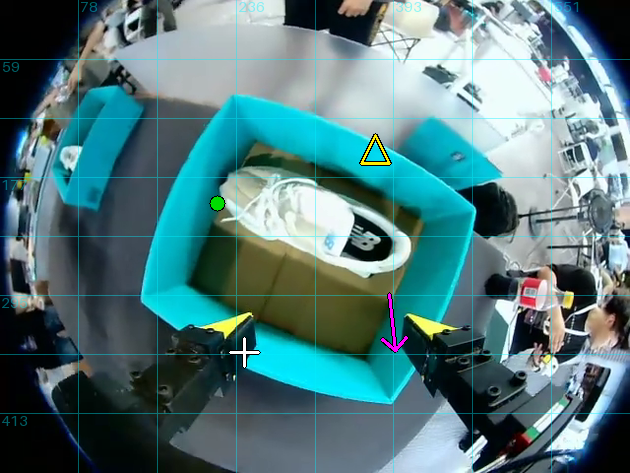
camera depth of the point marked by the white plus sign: 94 mm
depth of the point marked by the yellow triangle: 230 mm
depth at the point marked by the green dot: 311 mm
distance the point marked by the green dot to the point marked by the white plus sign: 289 mm
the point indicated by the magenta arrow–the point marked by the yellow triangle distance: 286 mm
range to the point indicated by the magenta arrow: 276 mm
